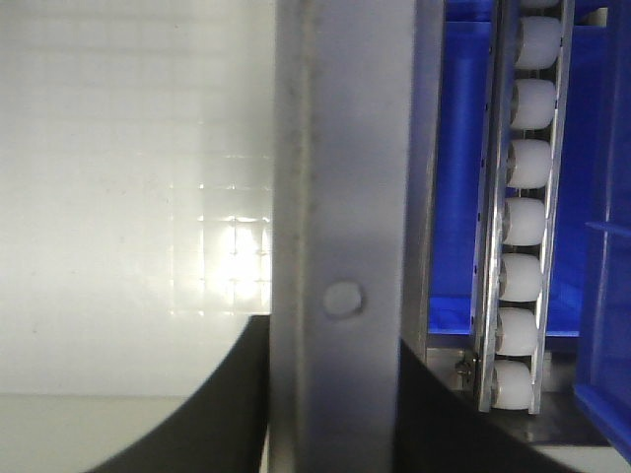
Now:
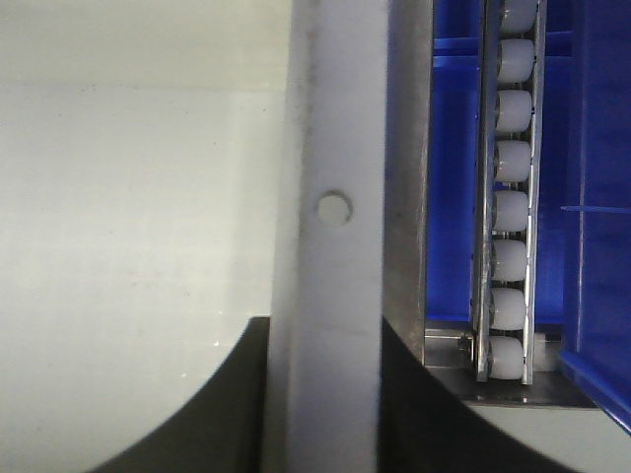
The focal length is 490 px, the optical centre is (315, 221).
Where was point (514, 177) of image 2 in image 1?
[529, 184]
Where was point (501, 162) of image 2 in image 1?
[516, 166]
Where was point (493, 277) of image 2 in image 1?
[501, 297]
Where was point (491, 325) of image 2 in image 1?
[497, 351]
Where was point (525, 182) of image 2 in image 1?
[541, 189]
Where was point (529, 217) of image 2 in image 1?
[545, 229]
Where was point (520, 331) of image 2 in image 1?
[528, 357]
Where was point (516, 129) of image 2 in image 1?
[534, 126]
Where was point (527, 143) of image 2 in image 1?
[547, 143]
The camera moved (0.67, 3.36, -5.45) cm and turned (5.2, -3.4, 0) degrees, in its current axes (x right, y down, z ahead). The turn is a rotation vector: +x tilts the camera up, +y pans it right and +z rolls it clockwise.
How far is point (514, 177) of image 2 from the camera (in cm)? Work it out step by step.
Match in image 1: (529, 184)
Lens distortion: small
Corrected for the turn = (529, 184) rotated by (-5.2, 3.4, 0) degrees = (564, 228)
Parallax in y = 228 - 177 = 51 px
Pixels from centre = 228 - 221 = 7 px
Depth = (focal length · move down - pixels from centre · move ahead) / parallax = (490 · 3.36 - 7 · (-5.45)) / 51 = (1646.4 - (-38.15)) / 51 = 1684.55 / 51 = 33.0 cm
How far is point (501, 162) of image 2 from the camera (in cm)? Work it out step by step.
Match in image 1: (516, 166)
Lens distortion: small
Corrected for the turn = (516, 166) rotated by (-5.2, 3.4, 0) degrees = (550, 210)
Parallax in x = 550 - 501 = 49 px
Pixels from centre = 550 - 315 = 235 px
Depth = (focal length · move right - pixels from centre · move ahead) / parallax = (490 · 0.67 - 235 · (-5.45)) / 49 = (328.3 - (-1280.75)) / 49 = 1609.05 / 49 = 32.8 cm
